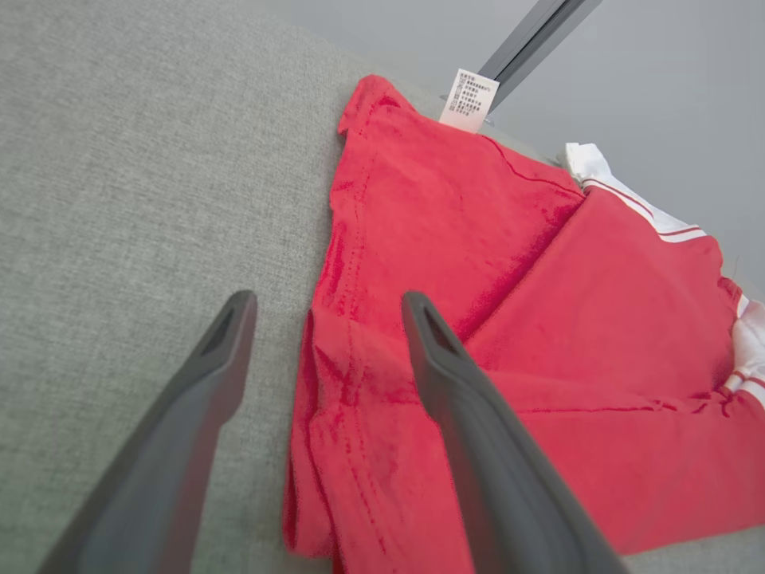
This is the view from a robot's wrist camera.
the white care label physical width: 2.6cm
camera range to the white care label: 22.8cm
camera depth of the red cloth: 22.5cm
